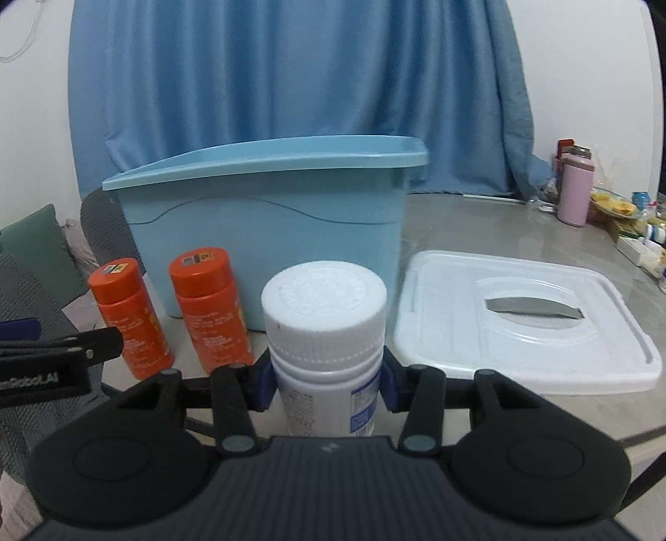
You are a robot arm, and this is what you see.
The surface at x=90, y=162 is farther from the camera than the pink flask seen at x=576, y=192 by 0.279 m.
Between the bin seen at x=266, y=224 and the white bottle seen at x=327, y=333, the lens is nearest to the white bottle.
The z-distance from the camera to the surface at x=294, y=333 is 0.091 m.
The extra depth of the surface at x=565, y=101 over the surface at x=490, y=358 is 0.367 m.
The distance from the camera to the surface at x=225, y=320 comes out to 0.230 m.
